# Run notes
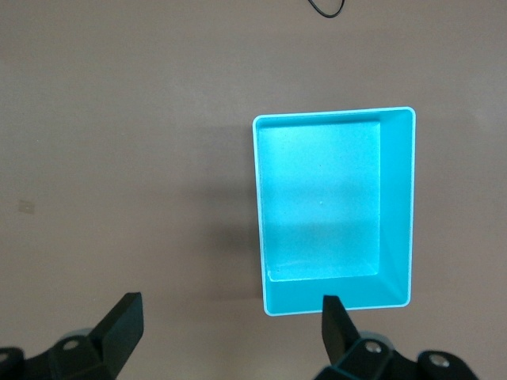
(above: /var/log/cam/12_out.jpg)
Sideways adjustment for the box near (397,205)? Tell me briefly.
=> 25.2 cm to the right, approximately.
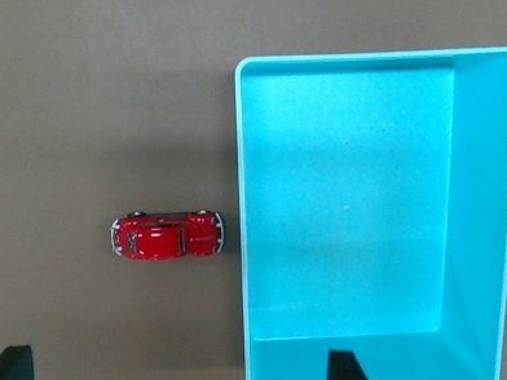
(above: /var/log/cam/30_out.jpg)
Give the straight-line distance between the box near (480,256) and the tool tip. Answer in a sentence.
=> Distance is 41.3 cm.
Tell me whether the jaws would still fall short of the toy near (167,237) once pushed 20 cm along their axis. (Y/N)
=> Y
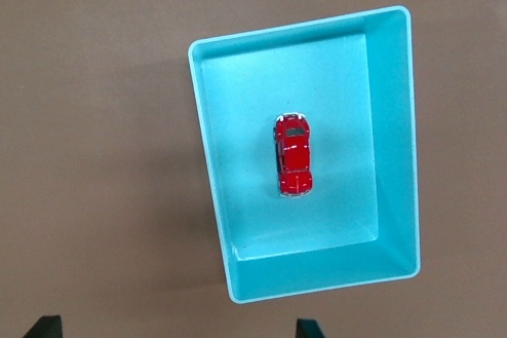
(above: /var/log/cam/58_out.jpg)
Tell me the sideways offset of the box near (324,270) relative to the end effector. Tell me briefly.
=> Around 17.0 cm to the right.
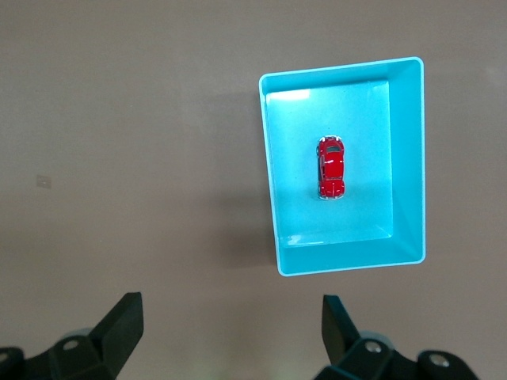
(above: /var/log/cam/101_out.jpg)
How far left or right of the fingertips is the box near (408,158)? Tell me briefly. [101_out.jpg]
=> Estimate: 26.6 cm to the right.
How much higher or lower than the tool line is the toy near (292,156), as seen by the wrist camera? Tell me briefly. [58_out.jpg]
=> Should be 5.4 cm up.
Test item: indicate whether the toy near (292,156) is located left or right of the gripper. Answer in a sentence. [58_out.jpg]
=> The answer is right.
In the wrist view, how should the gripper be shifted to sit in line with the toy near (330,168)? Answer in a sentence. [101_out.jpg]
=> 14.4 cm to the right and 5.7 cm up should do it.
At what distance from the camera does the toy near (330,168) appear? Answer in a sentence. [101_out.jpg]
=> The depth is 52.9 cm.
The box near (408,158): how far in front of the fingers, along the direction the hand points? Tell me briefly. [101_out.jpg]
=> Estimated 34.6 cm.
